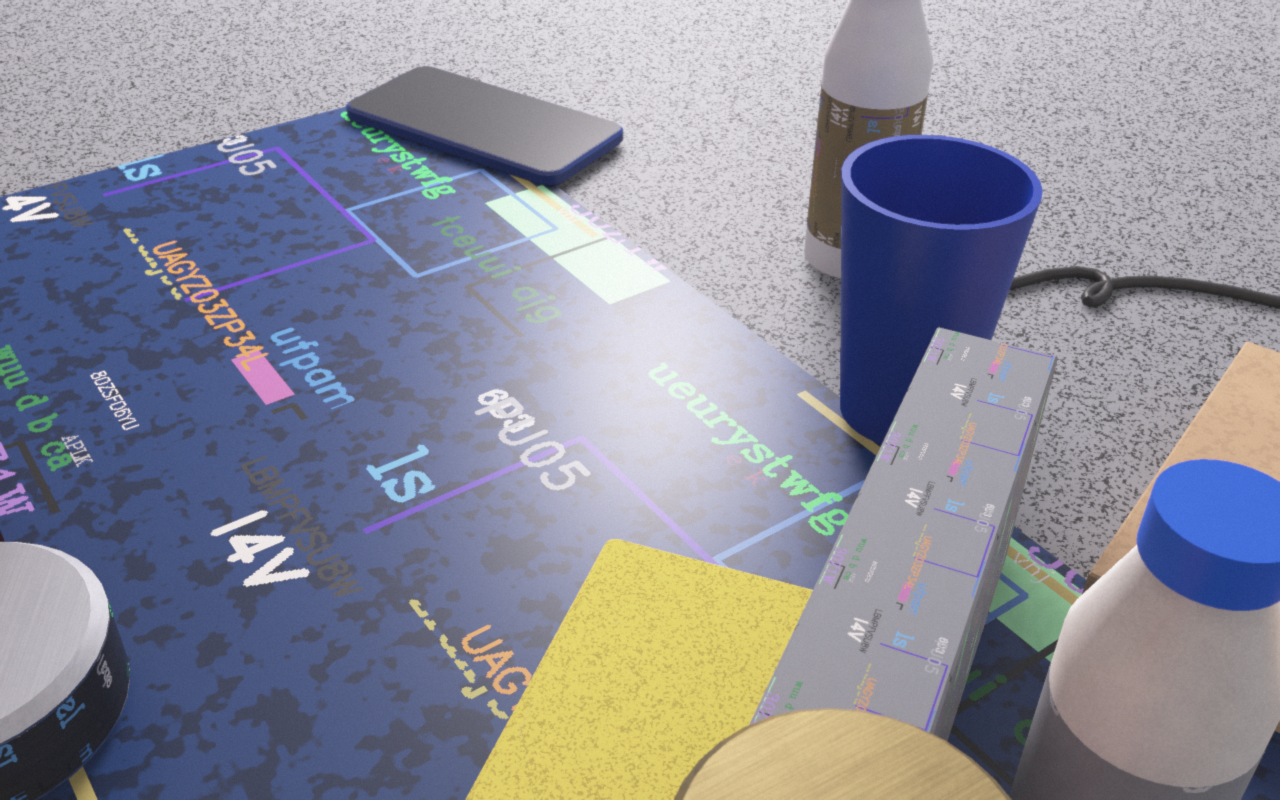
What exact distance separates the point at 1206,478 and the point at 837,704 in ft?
0.296

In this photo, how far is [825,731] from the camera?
0.230m

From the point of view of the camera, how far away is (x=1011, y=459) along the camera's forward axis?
34.9 centimetres

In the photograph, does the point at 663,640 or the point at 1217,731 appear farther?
the point at 663,640

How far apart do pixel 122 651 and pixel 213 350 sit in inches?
6.92

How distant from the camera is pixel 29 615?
36.9cm

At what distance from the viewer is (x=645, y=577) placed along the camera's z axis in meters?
0.389

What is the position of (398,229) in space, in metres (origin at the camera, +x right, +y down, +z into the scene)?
(-0.115, -0.081, 0.611)

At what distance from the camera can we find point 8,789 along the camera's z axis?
0.348 m

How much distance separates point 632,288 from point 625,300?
1.0cm

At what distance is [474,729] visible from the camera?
15.05 inches

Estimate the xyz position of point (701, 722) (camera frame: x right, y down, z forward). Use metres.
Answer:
(0.017, 0.087, 0.347)

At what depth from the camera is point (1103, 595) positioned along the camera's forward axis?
0.273 m

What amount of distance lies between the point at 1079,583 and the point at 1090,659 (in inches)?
6.69

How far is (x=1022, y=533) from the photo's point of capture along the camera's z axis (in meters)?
0.452

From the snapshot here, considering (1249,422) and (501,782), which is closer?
(501,782)

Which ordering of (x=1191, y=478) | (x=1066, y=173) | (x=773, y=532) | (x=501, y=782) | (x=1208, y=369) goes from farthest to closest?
(x=1066, y=173)
(x=1208, y=369)
(x=773, y=532)
(x=501, y=782)
(x=1191, y=478)
